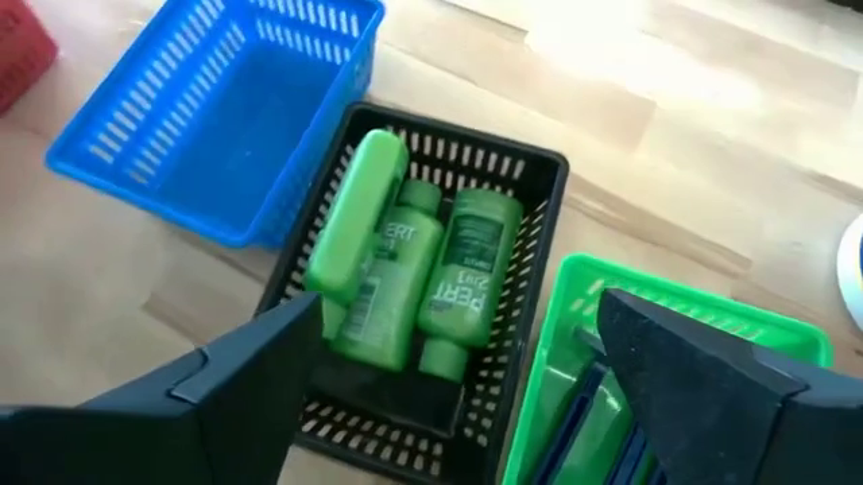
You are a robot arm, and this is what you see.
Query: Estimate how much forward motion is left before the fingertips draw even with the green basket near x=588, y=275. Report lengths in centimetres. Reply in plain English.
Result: Approximately 8.1 centimetres.
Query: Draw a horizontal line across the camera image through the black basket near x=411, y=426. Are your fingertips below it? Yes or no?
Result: No.
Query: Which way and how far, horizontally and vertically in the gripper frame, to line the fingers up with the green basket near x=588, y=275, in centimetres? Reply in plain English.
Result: To center the green basket near x=588, y=275 on the tool axis, the gripper moves 5.8 centimetres to the right and 2.5 centimetres down.
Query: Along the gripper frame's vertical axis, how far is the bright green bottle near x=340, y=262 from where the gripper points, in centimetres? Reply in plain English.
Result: The gripper's vertical error to the bright green bottle near x=340, y=262, expressed in its own frame, is 2.0 centimetres down.
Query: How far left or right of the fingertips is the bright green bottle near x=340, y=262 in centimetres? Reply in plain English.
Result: 5.2 centimetres to the left to line up with the bright green bottle near x=340, y=262.
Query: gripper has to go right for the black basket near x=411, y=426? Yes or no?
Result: No
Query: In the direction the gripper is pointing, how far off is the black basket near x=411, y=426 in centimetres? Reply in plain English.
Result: The black basket near x=411, y=426 is 7.5 centimetres ahead.
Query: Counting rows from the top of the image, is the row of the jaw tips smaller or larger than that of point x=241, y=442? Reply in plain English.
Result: The row number is smaller for the jaw tips.
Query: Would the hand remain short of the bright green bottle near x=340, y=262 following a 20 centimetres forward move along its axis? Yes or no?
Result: No
